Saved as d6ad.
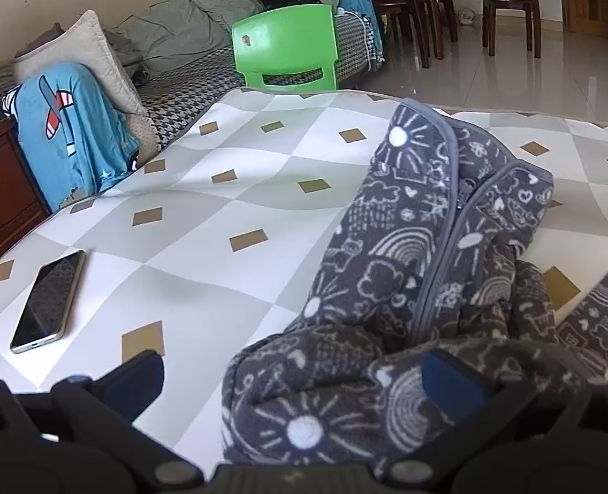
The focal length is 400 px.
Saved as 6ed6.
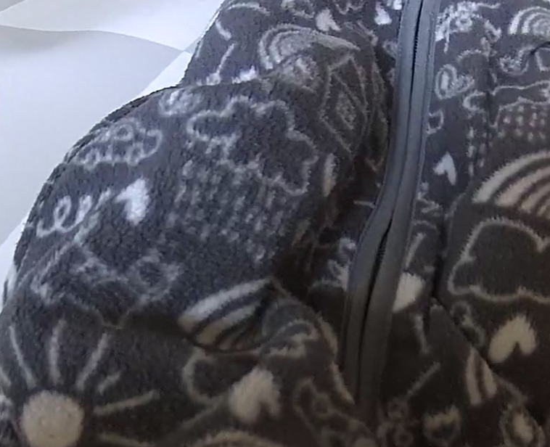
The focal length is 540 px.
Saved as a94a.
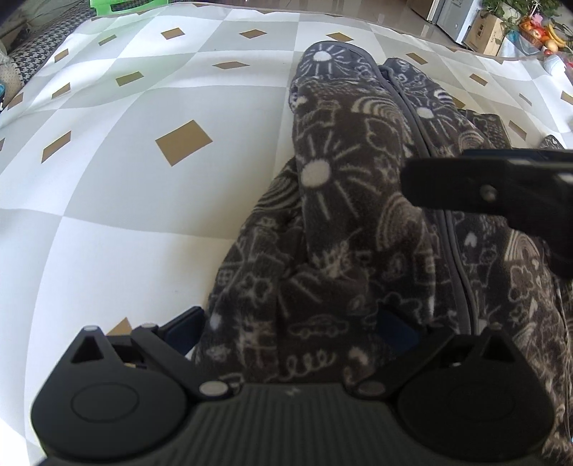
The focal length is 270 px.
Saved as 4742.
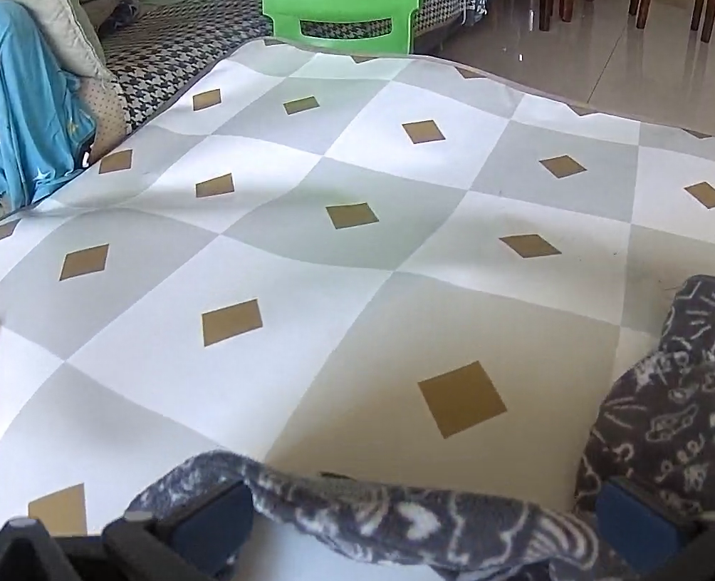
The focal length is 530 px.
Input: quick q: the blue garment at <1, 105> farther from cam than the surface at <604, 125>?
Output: no
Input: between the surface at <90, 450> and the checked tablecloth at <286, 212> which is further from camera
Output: I think the checked tablecloth at <286, 212>.
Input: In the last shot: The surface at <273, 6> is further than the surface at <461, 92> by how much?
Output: The surface at <273, 6> sits 141 mm further back.
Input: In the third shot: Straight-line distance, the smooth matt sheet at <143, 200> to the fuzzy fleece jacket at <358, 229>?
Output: Straight line: 148 mm.
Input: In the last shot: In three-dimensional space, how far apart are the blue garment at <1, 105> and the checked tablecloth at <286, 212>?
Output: Around 391 mm, point to point.
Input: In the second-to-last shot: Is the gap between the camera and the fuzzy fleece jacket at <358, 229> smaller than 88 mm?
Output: no
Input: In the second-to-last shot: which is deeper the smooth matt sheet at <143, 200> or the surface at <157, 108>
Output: The surface at <157, 108> is the more distant one.
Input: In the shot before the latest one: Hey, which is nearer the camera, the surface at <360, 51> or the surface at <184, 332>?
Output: The surface at <184, 332> is closer to the camera.
